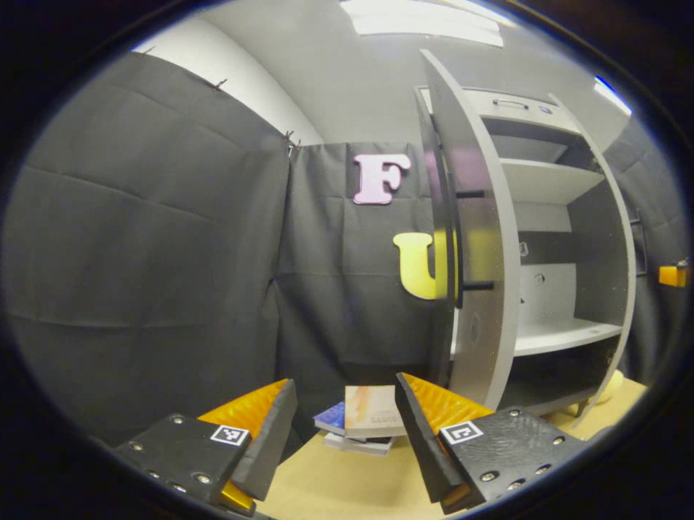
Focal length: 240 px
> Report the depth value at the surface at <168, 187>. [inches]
Its depth is about 21.0 inches.
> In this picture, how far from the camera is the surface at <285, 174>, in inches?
Depth: 44.6 inches.
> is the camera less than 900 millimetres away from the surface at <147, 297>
Yep.
